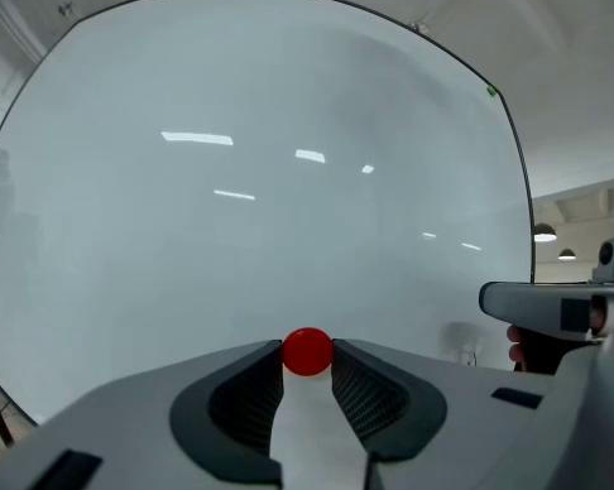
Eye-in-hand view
What distance is the surface at (150,269) from the camera at? Tell me briefly.
Somewhere near 0.138m.
What's the distance from my viewpoint to the surface at (303,275)? Tell me briefly.
0.160m, roughly.
How far is the small round red magnet located at (308,351) located from the surface at (150,269)? Answer in a sentence.
The distance is about 0.145m.
What's the range from the camera to the small round red magnet located at (308,351)? Tell me briefly.
Depth: 0.108m.
